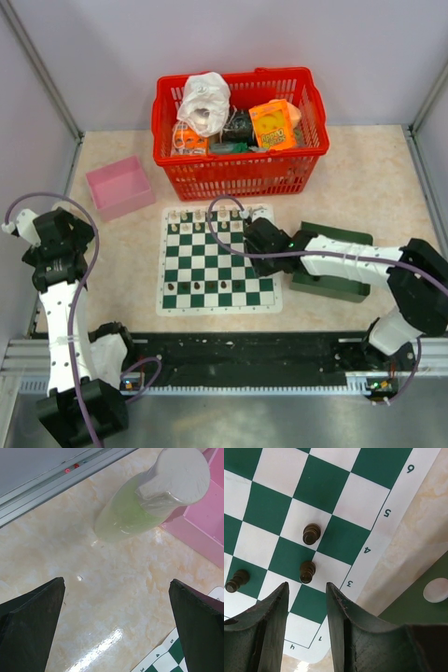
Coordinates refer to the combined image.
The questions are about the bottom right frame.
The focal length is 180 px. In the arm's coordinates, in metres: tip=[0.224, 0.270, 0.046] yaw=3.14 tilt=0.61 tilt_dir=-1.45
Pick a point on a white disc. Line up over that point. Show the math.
White disc: at (437, 589)
Where the gripper would land: (308, 583)
Offset right in the picture ≈ 0.099 m
Offset up in the picture ≈ 0.002 m
Picture right, in the arm's axes = (cos(yaw), sin(yaw)) = (cos(3.14), sin(3.14)) = (-1.000, 0.002)
Picture up, in the arm's axes = (-sin(yaw), cos(yaw)) = (-0.002, -1.000)
Move = offset right × picture right + offset up × picture up = 0.099 × (-1.000, 0.002) + 0.002 × (-0.002, -1.000) = (-0.099, -0.002) m
New position = tip + move = (0.224, 0.270) + (-0.099, -0.002) = (0.125, 0.268) m
Length of the move = √((-0.099)² + (-0.002)²) = 0.099 m
Lined up before the move (within 0.02 m)? 0.099 ≥ 0.02, so no
